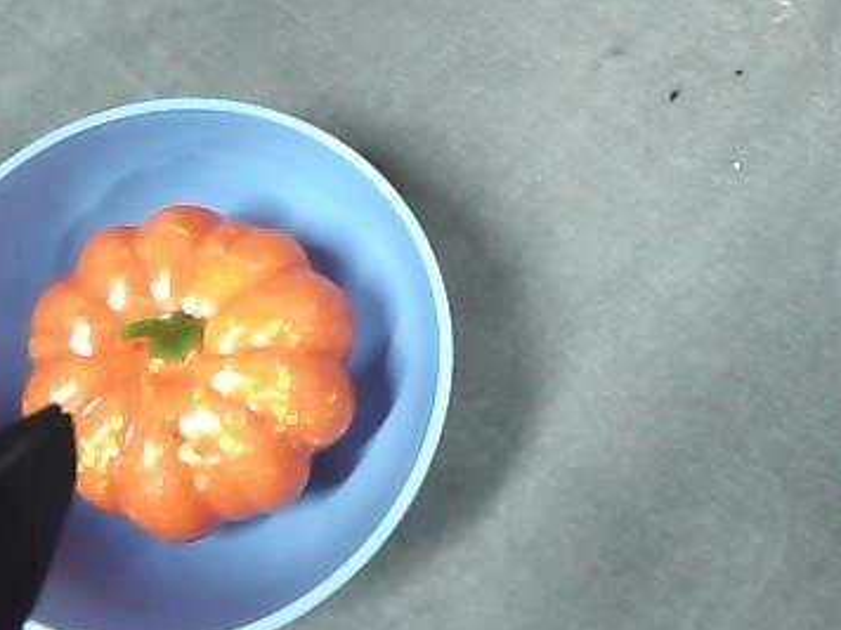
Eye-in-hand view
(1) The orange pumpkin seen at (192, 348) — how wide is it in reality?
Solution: Around 7.6 centimeters across.
